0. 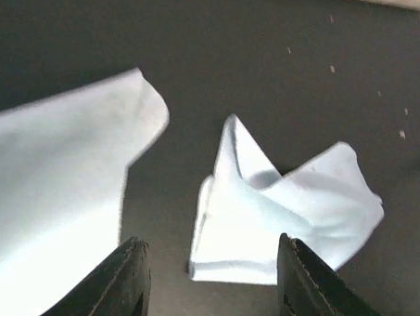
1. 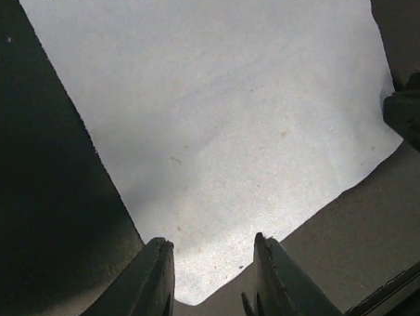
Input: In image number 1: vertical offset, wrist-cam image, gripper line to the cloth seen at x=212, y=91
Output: Go 2.6 cm up.
